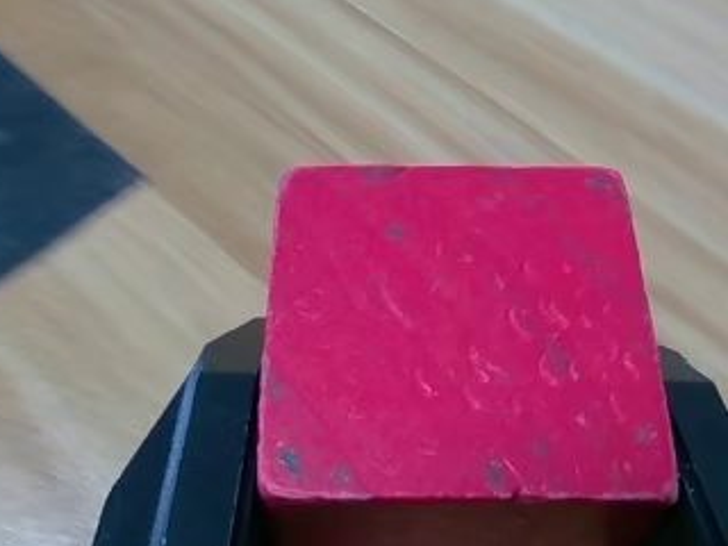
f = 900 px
<question>Nearer to camera: point 85,499, or point 642,526?</question>
<answer>point 642,526</answer>
<question>Camera distance of point 390,396?</question>
<answer>approximately 0.088 m</answer>
<question>Who is nearer to the camera, point 649,71 or point 265,303?</question>
<answer>point 265,303</answer>
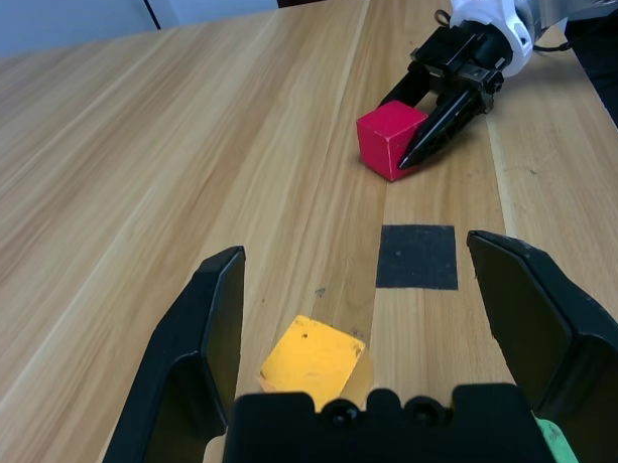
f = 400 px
<question>Nearer to camera: point 59,56, or point 606,177?</question>
<answer>point 606,177</answer>
<question>Camera distance of point 320,342?</question>
<answer>approximately 0.189 m</answer>
<question>Who is nearer to the camera, point 131,251 or point 95,135?</question>
<answer>point 131,251</answer>
